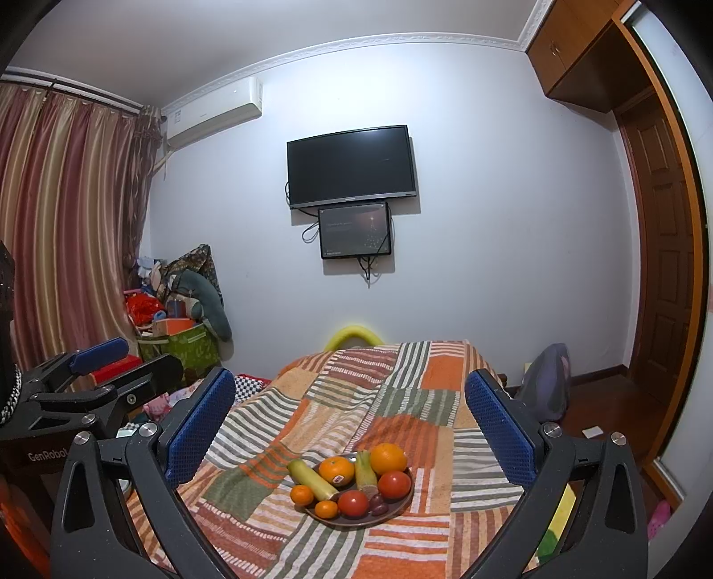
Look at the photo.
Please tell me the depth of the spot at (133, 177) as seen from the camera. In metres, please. About 1.52 m.
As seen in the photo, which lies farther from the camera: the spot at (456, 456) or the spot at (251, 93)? I'd go with the spot at (251, 93).
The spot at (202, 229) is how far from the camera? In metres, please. The depth is 1.73 m.
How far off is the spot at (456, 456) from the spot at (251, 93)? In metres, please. I get 2.09 m.
